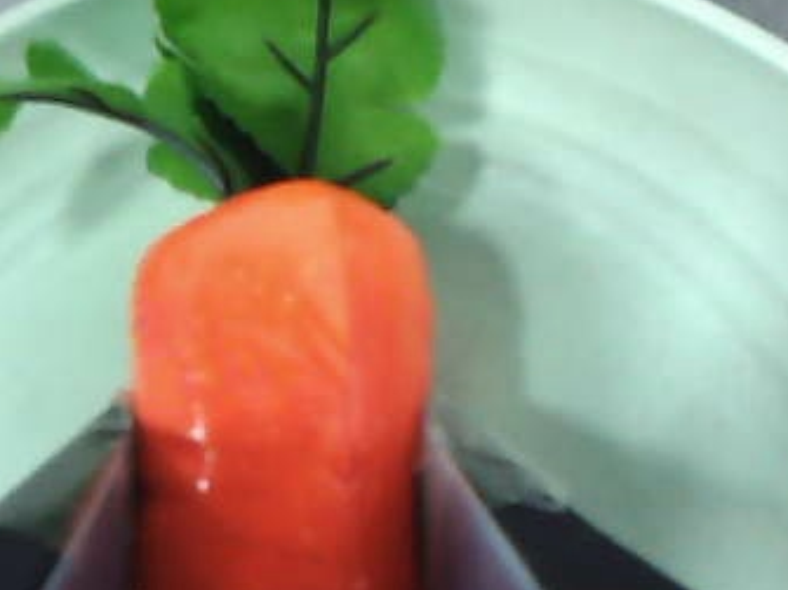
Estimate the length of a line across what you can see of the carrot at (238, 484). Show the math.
True size ~ 3.0 cm
Endpoints: (142, 484), (412, 484)
Size in pixels = 412 - 142 = 270 px
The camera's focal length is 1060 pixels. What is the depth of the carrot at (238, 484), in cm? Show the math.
Distance from the camera = focal length * true size / size in pixels = 1060 * 3.0 / 270 = 11.8 cm
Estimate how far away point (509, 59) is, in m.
0.160
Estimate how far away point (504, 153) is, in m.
0.165
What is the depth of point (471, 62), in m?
0.162
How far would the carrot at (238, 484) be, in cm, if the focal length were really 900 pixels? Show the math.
Distance from the camera = focal length * true size / size in pixels = 900 * 3.0 / 270 = 10.0 cm
